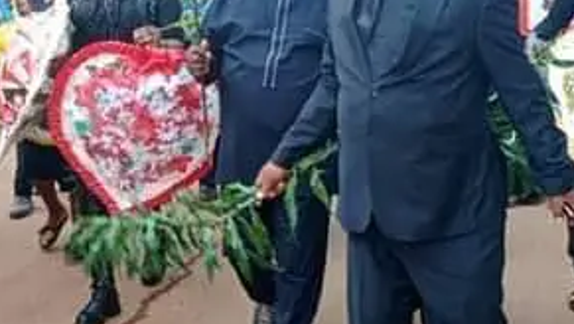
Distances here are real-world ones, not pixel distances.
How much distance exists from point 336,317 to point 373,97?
199 centimetres

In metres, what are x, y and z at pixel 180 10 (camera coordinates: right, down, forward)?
(-0.45, -0.64, 4.62)

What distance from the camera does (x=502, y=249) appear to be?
318cm

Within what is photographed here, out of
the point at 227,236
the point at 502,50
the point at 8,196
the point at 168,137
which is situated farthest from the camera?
the point at 8,196

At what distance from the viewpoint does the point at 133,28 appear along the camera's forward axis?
180 inches

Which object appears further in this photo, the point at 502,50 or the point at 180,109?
the point at 180,109

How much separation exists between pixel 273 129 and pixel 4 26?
210cm

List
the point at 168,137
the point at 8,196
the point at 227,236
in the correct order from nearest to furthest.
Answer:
the point at 227,236, the point at 168,137, the point at 8,196

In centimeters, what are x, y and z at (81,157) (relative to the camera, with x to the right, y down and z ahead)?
(-83, -2, 441)

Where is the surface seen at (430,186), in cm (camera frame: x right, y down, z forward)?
(38, 6, 304)

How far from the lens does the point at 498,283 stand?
3168 millimetres

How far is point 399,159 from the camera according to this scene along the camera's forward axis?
10.0ft

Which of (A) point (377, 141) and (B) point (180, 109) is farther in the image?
(B) point (180, 109)

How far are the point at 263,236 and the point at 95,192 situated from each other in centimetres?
102

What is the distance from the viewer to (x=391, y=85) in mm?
3049

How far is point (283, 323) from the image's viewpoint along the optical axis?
13.0 feet

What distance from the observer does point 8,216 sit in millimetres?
6569

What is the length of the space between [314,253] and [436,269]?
2.77ft

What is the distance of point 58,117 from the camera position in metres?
4.42

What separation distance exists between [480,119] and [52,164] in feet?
9.24

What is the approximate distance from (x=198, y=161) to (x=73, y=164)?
20.1 inches

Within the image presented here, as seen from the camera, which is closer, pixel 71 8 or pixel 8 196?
pixel 71 8

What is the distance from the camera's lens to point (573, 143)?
3987 mm
